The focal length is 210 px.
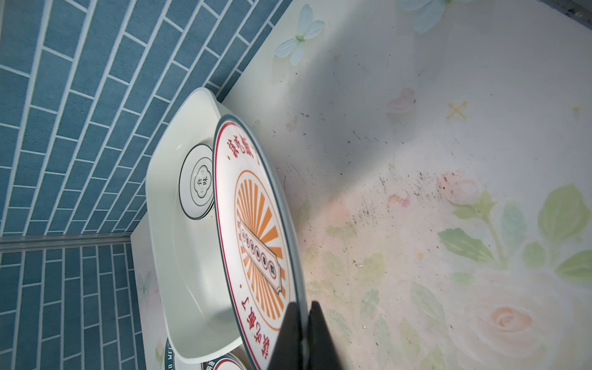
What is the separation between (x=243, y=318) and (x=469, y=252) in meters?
0.253

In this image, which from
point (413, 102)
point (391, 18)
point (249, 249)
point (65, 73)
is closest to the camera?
point (249, 249)

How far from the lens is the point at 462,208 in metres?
0.246

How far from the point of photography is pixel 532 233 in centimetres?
21.3

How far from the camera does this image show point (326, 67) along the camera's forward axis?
1.227 ft

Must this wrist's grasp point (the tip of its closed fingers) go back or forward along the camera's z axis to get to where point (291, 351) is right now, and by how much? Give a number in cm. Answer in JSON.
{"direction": "back", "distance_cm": 2.9}

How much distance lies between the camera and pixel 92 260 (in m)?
0.739

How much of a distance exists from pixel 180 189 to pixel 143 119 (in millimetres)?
182

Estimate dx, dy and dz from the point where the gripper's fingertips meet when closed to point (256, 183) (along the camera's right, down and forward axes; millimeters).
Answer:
(-29, -56, 48)

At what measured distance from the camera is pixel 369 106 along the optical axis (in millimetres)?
322

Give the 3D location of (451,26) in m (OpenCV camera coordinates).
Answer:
(0.196, -0.204, 0.271)

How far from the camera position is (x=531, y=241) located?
21.3 centimetres

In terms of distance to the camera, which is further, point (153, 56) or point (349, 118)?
point (153, 56)

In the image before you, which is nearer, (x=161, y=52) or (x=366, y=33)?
(x=366, y=33)

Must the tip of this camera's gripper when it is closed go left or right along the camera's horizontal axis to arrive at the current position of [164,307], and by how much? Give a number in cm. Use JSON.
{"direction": "left", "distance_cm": 27.6}

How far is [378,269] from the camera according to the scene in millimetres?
292

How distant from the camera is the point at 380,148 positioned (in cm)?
30.6

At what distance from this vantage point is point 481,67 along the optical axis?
0.821 feet

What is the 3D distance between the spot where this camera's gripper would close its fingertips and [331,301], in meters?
0.260

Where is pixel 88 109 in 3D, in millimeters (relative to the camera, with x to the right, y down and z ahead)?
(-456, -168, 446)

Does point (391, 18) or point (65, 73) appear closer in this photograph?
point (391, 18)

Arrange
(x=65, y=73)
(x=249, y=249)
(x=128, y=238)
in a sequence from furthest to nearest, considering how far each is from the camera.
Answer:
(x=128, y=238), (x=65, y=73), (x=249, y=249)

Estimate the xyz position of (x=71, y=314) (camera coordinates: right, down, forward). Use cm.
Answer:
(-70.4, 34.6, 63.7)

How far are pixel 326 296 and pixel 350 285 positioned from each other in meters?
0.045

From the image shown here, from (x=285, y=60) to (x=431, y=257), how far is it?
42.2 centimetres

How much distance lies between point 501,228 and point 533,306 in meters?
0.075

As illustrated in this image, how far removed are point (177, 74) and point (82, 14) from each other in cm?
15.3
